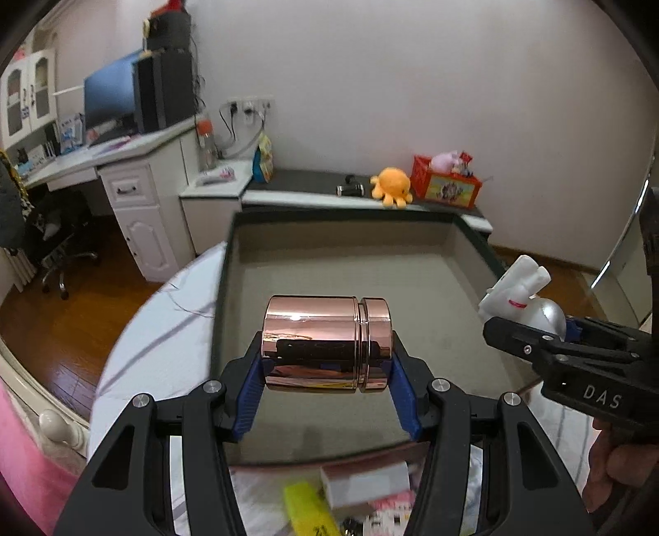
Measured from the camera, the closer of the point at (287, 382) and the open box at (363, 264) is the point at (287, 382).
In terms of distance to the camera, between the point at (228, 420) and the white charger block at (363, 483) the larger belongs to the white charger block at (363, 483).
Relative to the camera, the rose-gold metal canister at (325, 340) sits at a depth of 84 millimeters.
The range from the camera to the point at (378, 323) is 89 millimeters.
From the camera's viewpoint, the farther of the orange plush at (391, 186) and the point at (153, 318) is the orange plush at (391, 186).
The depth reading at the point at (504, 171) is 1163 millimeters.
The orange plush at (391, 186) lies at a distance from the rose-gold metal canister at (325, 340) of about 1040 millimeters.
